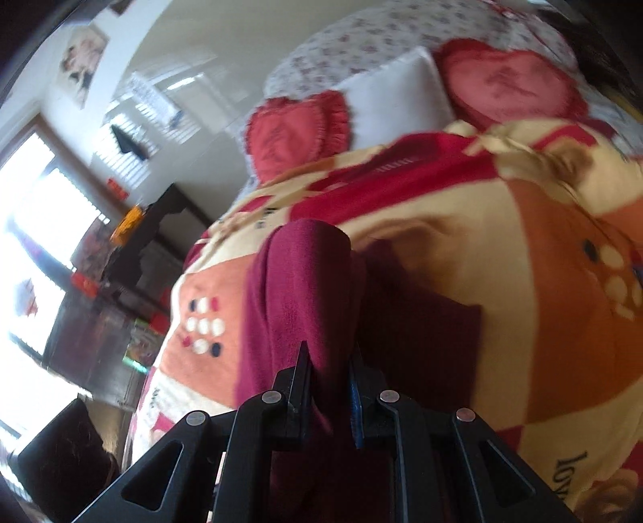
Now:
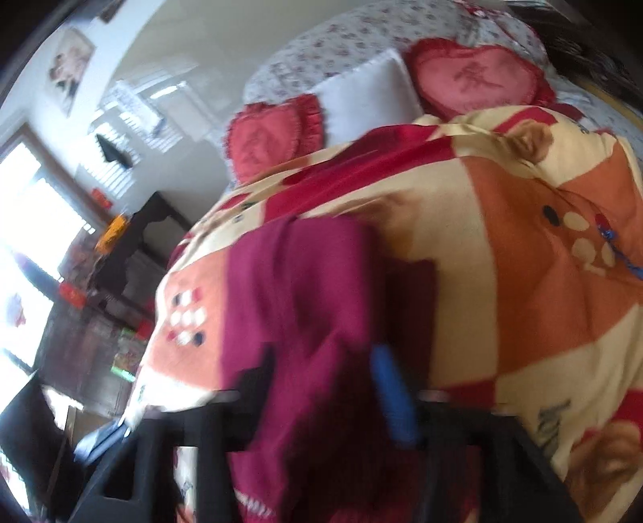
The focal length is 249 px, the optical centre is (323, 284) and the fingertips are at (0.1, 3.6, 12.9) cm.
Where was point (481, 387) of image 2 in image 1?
[509, 435]
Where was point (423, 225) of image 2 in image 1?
[467, 258]
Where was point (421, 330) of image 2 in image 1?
[459, 377]
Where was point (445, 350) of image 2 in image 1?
[481, 398]
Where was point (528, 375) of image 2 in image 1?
[553, 426]
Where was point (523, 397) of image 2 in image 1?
[545, 447]
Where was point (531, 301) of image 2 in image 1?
[568, 349]
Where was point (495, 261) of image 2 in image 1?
[538, 303]
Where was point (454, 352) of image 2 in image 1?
[490, 400]
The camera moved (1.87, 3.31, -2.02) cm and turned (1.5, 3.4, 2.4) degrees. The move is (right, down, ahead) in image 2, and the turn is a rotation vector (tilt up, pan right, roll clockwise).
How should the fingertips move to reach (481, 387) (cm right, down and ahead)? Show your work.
Match in image 1: (509, 435)
Lens distortion: too large to triangulate
Depth by eye ~ 15.0 cm
Right of the camera ~ 12.1 cm
Down from the camera ~ 7.8 cm
Offset = (right, down, depth) - fingertips = (12.1, 7.8, 15.0) - (0.1, 3.6, 12.9) = (12.0, 4.2, 2.1) cm
Between the fingers? no
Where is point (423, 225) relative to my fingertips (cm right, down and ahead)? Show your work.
Match in image 1: (467, 258)
Lens distortion: large, but it has little effect on this depth
With the camera's turn undone = (467, 258) rotated by (-1.5, -3.4, -2.4) degrees = (447, 260)
Shift in y = 260 - 225 = 35 px
Pixels from centre = 260 - 284 = -24 px
Depth = (focal length * move down - pixels from centre * move ahead) / shift = (249 * 3.31 - (-24) * (-2.02)) / 35 = (824.19 - 48.48) / 35 = 775.71 / 35 = 22.2 cm
Right of the camera ~ 9.7 cm
Down from the camera ~ -5.7 cm
Offset = (right, down, depth) - fingertips = (9.7, -5.7, 22.2) - (0.1, 3.6, 12.9) = (9.6, -9.3, 9.3) cm
Between the fingers? no
